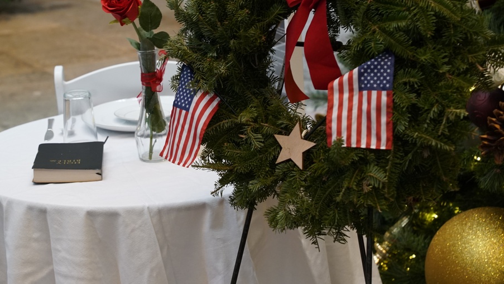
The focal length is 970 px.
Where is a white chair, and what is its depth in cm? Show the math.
Location: (110, 83)
Endpoints: (54, 88), (176, 72)
Apparent span = √((176 - 54)² + (88 - 72)²) = 123 px
Physical span ≈ 31.7 cm
Depth = focal length × physical span / apparent span = 970 × 31.7 / 123 = 250.0 cm
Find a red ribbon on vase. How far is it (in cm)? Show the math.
Location: (155, 75)
Endpoints: (151, 90), (166, 51)
Apparent span = √((166 - 151)² + (90 - 51)²) = 42 px
Physical span ≈ 8.3 cm
Depth = focal length × physical span / apparent span = 970 × 8.3 / 42 = 191.7 cm
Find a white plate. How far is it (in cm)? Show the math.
Location: (120, 123)
Endpoints: (95, 119), (172, 103)
Apparent span = √((172 - 95)² + (119 - 103)²) = 79 px
Physical span ≈ 17.9 cm
Depth = focal length × physical span / apparent span = 970 × 17.9 / 79 = 219.8 cm
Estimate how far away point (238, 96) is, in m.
1.729
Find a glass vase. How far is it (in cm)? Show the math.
Location: (150, 111)
Endpoints: (148, 51), (152, 161)
Apparent span = √((152 - 148)² + (161 - 51)²) = 110 px
Physical span ≈ 22.6 cm
Depth = focal length × physical span / apparent span = 970 × 22.6 / 110 = 199.3 cm
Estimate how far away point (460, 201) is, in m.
2.249
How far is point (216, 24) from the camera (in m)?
1.684
